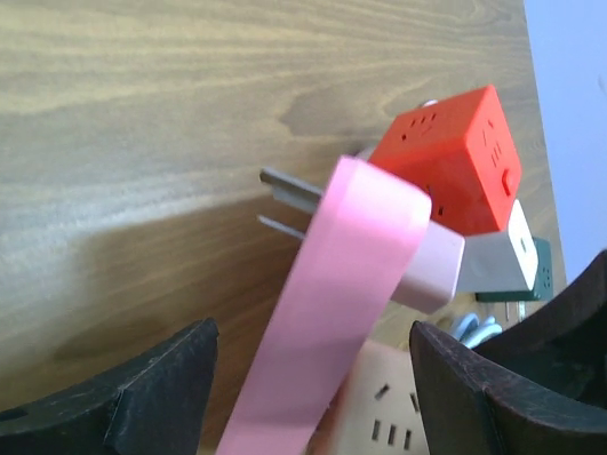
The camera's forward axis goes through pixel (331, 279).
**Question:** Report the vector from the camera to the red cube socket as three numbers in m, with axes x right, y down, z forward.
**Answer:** (0.057, -0.063, 0.211)

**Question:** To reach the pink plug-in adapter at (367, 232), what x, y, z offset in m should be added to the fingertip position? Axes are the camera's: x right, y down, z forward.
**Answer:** (0.016, -0.030, -0.021)

